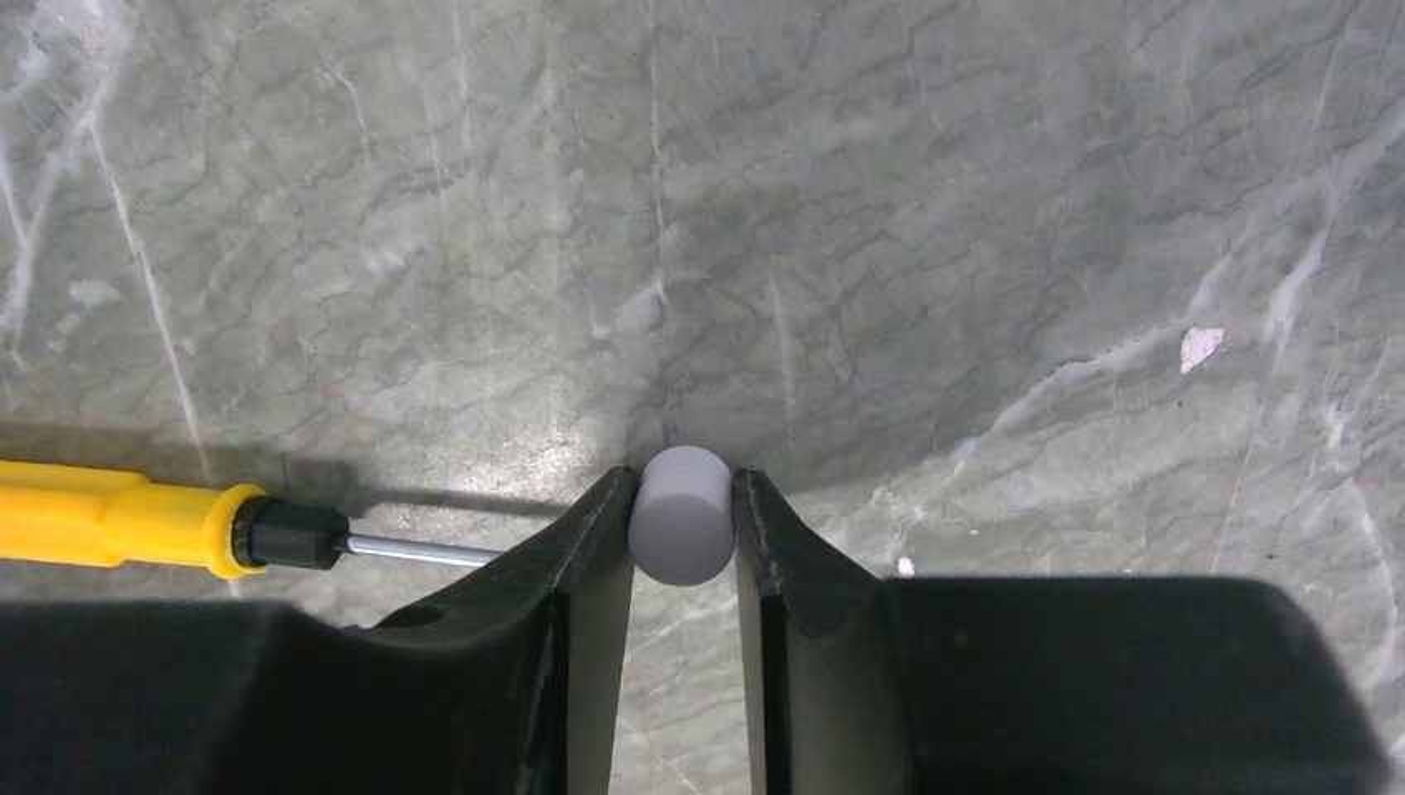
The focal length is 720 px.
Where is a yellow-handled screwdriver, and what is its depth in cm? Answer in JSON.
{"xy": [85, 517], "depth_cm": 14.1}
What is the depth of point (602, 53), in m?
0.119
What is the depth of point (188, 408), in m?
0.148
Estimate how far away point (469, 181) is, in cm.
12.8
